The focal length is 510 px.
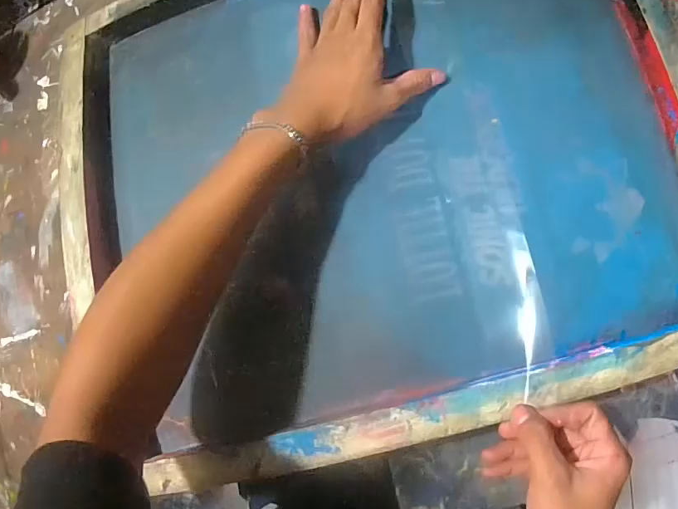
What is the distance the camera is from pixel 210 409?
0.39m

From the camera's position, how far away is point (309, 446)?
1.120 ft

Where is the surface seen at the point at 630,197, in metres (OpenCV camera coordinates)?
(0.233, -0.054, 0.365)

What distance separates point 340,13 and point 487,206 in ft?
0.65

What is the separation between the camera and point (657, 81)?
1.181ft

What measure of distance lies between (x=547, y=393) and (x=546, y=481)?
67mm

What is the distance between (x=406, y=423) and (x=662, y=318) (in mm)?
226

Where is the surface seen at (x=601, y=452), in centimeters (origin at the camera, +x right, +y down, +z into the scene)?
(17.1, 12.7, 28.3)

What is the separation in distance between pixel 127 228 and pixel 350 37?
0.809ft

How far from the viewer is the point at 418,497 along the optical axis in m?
0.37

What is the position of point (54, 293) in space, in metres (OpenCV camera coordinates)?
(-0.278, 0.025, 0.439)

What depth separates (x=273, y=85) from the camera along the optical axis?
420 millimetres

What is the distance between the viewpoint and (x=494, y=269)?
0.38 metres

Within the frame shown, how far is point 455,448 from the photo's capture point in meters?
0.36

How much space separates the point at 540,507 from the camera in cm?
27.4

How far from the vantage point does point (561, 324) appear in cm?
36.0

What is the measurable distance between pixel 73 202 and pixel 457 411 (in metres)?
0.36

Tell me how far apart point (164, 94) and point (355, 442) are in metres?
0.34
